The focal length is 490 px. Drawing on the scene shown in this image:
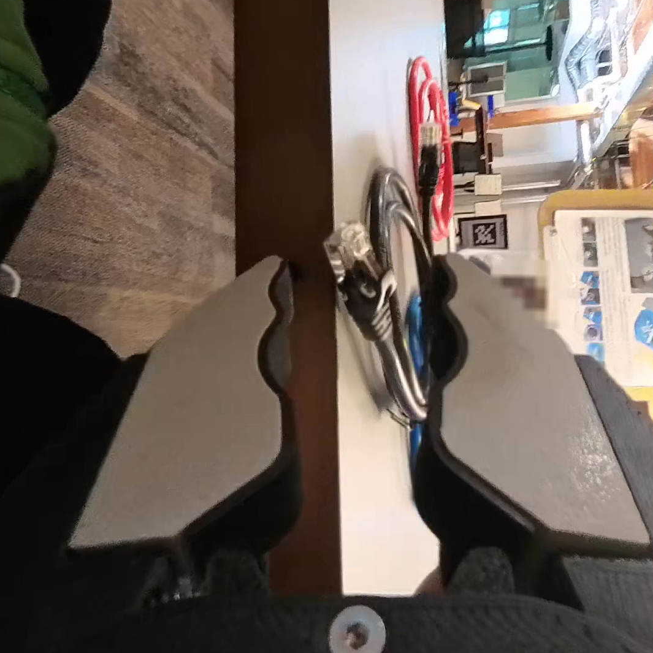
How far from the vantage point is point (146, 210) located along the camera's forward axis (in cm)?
144.2

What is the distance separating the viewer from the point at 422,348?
265 mm

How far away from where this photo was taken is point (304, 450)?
0.474 feet

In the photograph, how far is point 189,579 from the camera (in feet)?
0.23

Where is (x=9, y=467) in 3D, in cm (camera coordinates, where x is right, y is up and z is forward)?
(-13.5, -6.0, 23.2)

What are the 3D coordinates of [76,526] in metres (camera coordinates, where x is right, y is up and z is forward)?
(-0.032, -0.026, 0.069)

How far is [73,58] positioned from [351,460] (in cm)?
44.0

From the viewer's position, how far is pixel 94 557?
0.07m

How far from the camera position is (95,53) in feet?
1.48

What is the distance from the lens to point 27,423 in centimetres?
25.6

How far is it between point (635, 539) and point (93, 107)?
1436 millimetres

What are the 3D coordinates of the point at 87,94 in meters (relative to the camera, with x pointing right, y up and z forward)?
(-0.570, 0.568, 1.220)

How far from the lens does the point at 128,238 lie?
4.493 feet

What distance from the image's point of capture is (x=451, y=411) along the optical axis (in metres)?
0.08
